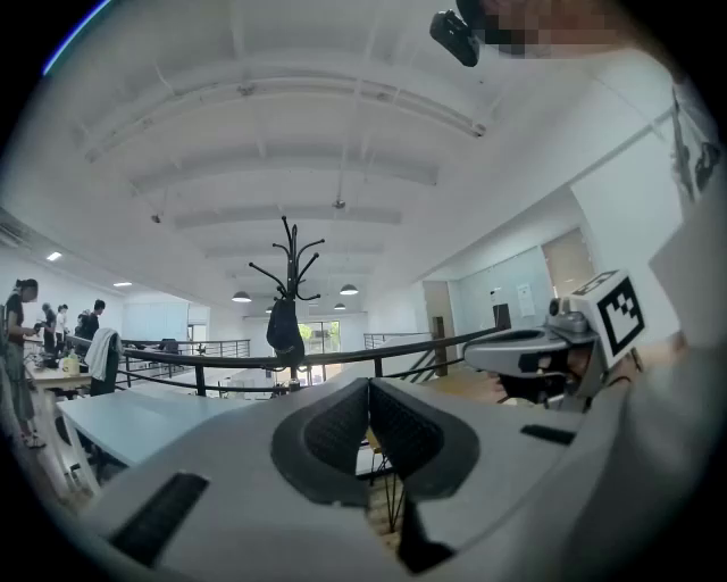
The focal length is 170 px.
**Question:** Locate the dark bag with one point.
**Answer:** (x=283, y=329)

**Question:** Along the camera's viewing axis, how much farther is the spot at (x=333, y=227) than the spot at (x=333, y=154)? Answer in metres. Number only.
**Answer:** 1.49

